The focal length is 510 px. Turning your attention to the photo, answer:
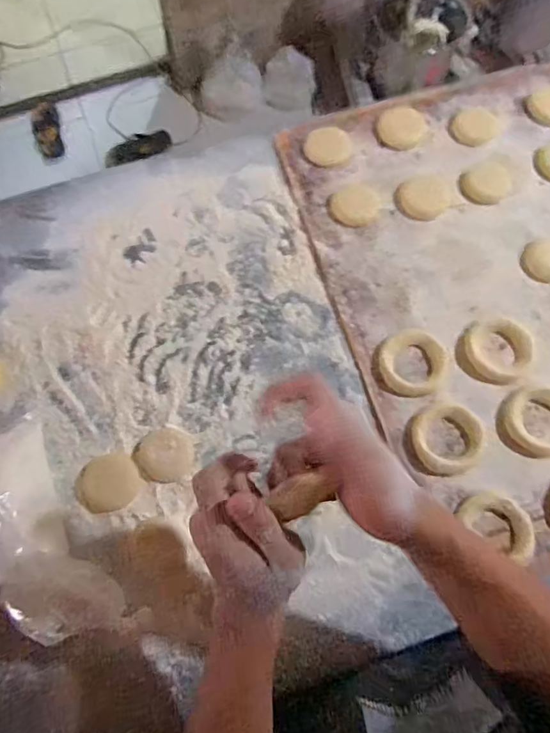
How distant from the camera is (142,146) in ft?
5.401

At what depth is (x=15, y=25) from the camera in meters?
1.852

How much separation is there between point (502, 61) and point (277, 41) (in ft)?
2.487

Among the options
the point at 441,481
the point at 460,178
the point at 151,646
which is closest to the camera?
the point at 151,646

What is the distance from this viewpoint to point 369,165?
0.663 m

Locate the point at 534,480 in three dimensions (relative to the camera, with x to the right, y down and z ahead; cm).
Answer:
(26.6, 11.7, 54.0)

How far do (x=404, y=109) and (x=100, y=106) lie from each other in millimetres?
1475

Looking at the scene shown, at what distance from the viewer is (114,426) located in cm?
54.8

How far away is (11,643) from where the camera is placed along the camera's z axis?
500mm

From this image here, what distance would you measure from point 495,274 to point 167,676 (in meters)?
0.565

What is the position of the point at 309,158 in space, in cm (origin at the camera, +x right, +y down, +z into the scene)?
(4.4, -27.4, 66.3)

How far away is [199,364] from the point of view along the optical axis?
58.0cm

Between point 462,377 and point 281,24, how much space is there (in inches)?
63.83

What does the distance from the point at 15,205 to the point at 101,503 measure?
0.399 meters

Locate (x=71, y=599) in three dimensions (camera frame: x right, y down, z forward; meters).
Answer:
(-0.190, 0.216, 0.464)

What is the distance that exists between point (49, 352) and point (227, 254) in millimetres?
244

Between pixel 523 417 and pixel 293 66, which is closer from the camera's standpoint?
pixel 523 417

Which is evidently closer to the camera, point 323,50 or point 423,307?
point 423,307

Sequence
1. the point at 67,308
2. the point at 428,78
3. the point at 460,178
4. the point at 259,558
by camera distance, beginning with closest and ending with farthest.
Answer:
the point at 259,558
the point at 67,308
the point at 460,178
the point at 428,78

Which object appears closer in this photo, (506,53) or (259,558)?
(259,558)

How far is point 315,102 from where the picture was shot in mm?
1788

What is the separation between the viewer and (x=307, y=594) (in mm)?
502

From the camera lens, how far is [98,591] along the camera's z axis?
0.480m
